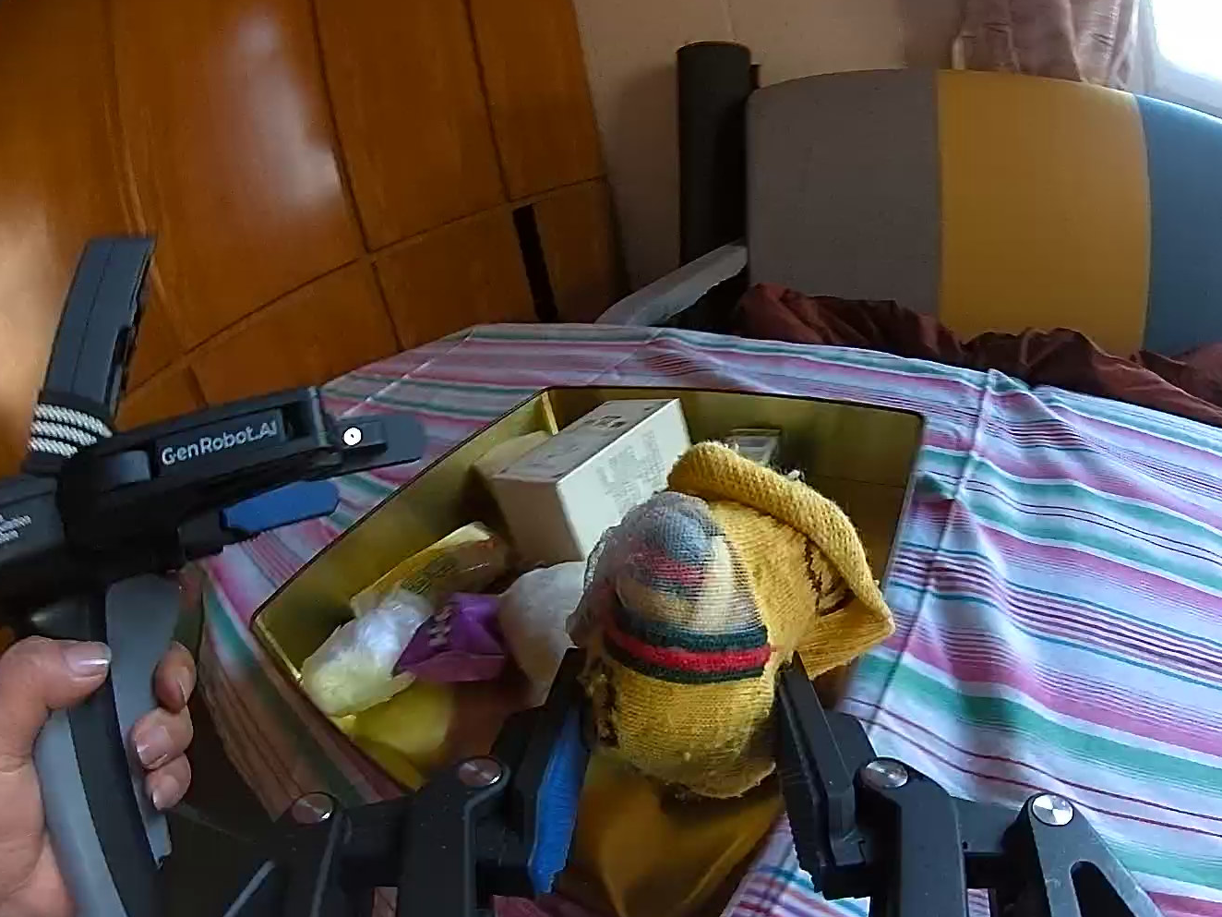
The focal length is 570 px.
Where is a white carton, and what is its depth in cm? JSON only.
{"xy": [560, 496], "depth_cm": 25.2}
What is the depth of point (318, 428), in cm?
12.4
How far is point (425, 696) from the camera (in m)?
0.243
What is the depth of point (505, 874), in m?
0.063
